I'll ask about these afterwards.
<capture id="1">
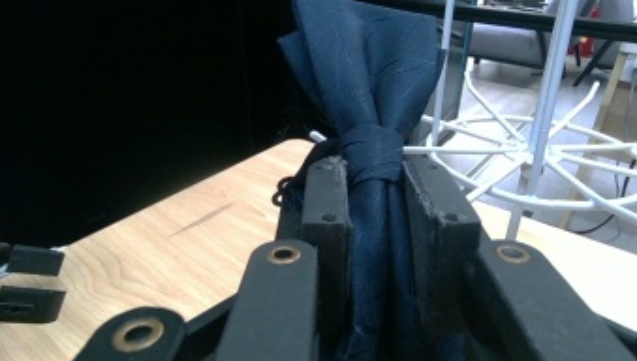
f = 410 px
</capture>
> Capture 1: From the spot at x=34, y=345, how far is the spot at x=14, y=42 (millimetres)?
They're about 794 mm apart.
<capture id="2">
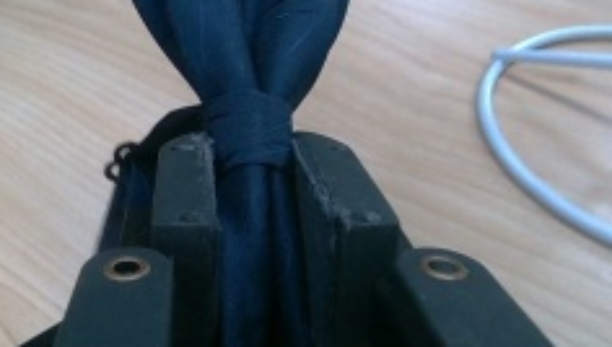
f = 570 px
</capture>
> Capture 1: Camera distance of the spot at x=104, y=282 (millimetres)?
Around 403 mm.
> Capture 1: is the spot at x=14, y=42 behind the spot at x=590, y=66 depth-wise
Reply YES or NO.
NO
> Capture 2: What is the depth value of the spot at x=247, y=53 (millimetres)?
Approximately 97 mm.
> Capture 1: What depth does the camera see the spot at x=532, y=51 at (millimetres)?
That's 2864 mm.
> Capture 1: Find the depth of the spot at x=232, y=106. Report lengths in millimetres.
1397 mm.
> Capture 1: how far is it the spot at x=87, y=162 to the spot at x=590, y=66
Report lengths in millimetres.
Looks like 3583 mm.
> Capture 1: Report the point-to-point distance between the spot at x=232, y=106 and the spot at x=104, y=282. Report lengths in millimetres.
Best guess: 1057 mm.
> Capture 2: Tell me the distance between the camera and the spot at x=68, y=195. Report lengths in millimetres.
Roughly 199 mm.
